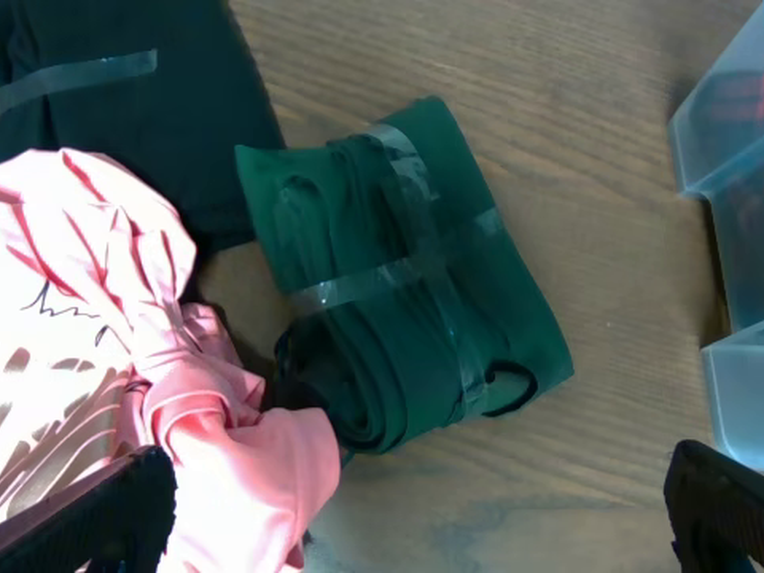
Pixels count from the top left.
In image coordinates, the gripper lies on the following side of the pink garment at (61, 366): right.
The horizontal direction the pink garment at (61, 366) must move in the image to reach the green cloth at (382, 357) is right.
The pink garment at (61, 366), as compared with the container at (758, 140), is found further to the left in the image.
The vertical direction in the picture that takes the container at (758, 140) to the pink garment at (61, 366) is down.
The container at (758, 140) is the target; the vertical direction the green cloth at (382, 357) needs to travel in the image is up.
